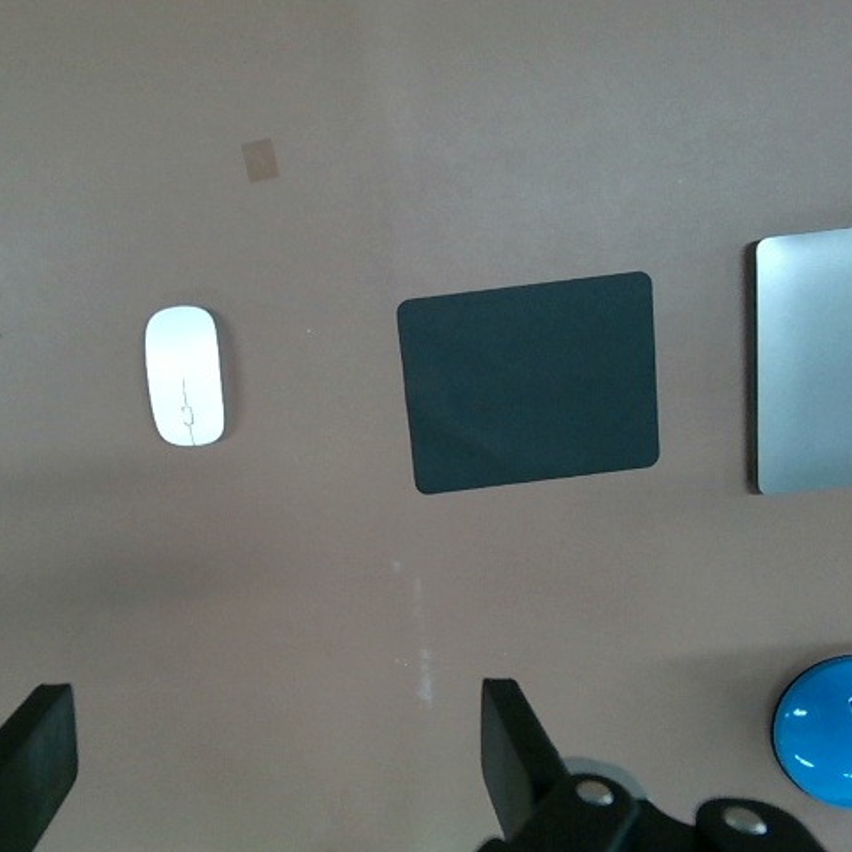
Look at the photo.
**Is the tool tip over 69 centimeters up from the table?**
No

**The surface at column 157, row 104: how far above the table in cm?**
0.0 centimeters

